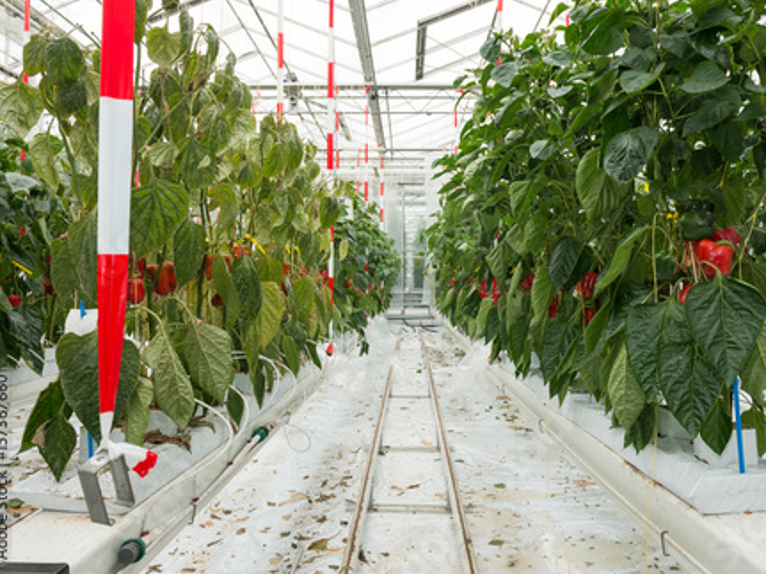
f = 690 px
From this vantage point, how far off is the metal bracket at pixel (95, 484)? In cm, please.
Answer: 92.6 centimeters.
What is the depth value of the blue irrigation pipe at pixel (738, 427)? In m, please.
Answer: 1.126 meters.
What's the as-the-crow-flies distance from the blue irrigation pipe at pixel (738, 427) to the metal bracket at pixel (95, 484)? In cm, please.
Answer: 97.2 centimeters.
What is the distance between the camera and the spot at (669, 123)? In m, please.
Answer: 1.182 meters.
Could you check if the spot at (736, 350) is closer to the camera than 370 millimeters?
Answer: No.
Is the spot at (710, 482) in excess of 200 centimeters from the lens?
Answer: No.
